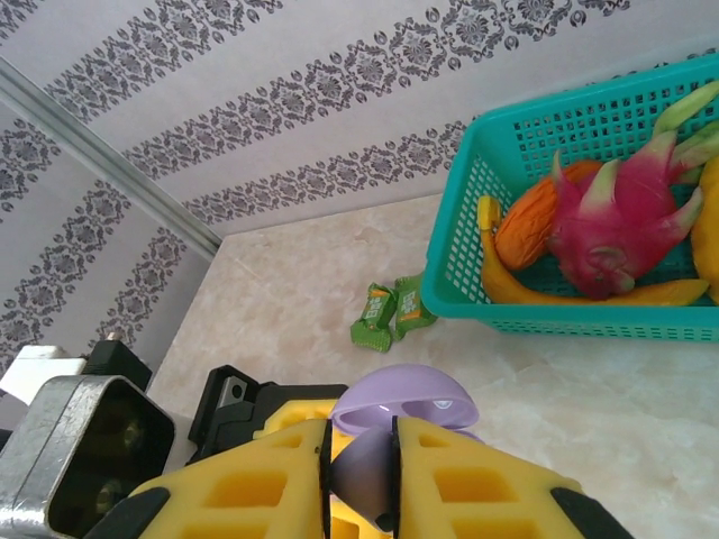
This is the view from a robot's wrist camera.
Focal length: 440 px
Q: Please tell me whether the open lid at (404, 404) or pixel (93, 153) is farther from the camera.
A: pixel (93, 153)
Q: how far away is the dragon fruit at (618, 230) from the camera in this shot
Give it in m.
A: 0.353 metres
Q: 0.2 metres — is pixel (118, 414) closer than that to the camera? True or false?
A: true
